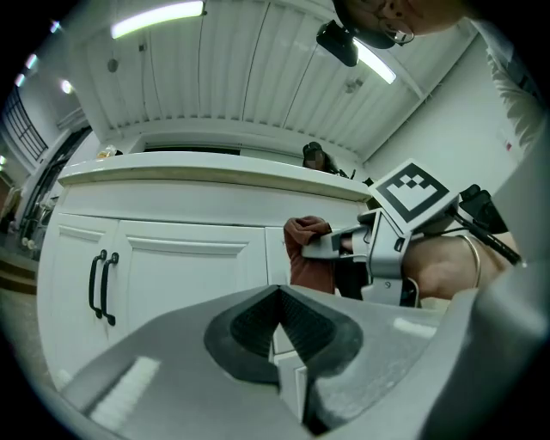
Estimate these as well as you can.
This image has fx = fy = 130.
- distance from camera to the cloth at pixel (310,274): 16.6 centimetres
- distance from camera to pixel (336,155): 212.5 centimetres
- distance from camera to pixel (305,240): 16.1 centimetres
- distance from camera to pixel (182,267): 18.1 centimetres
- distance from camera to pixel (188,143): 179.9 centimetres
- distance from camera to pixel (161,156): 20.3 centimetres
